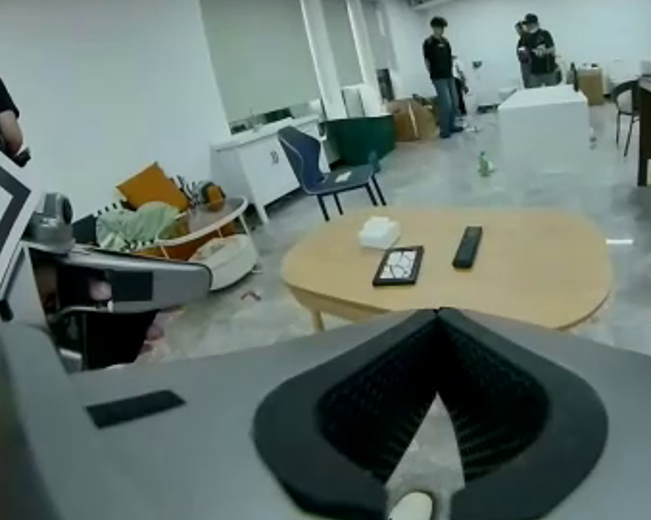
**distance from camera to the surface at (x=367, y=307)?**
around 73.4 centimetres

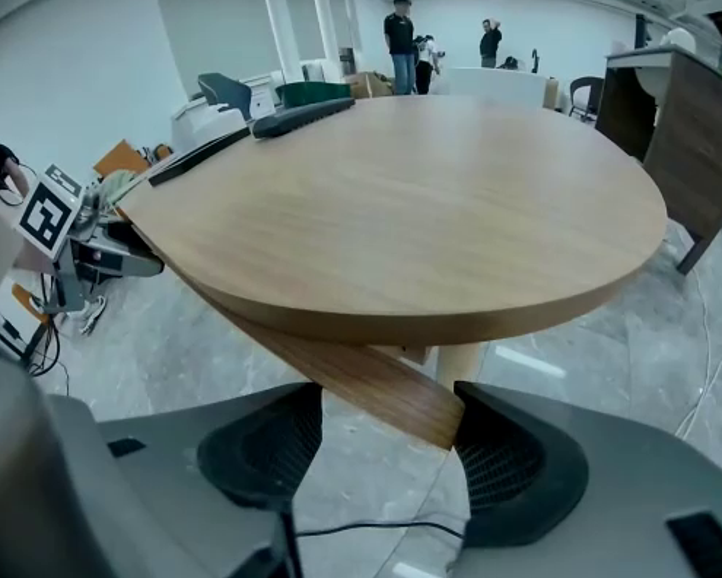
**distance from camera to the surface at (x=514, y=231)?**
around 5.1 centimetres

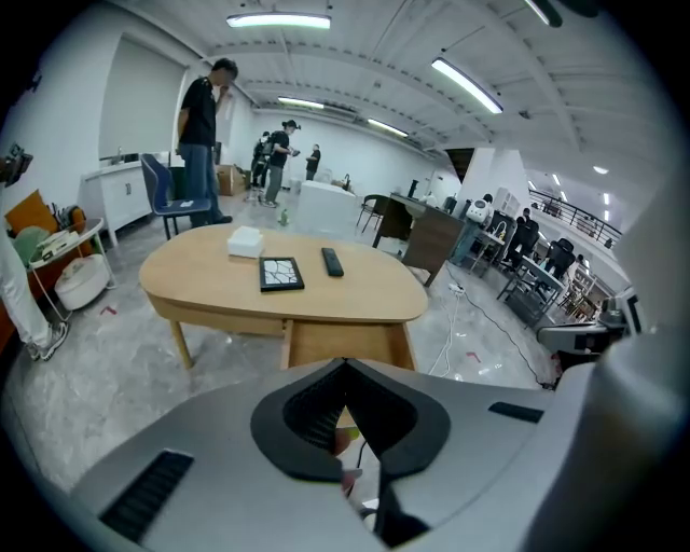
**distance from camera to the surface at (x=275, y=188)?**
around 265.6 centimetres

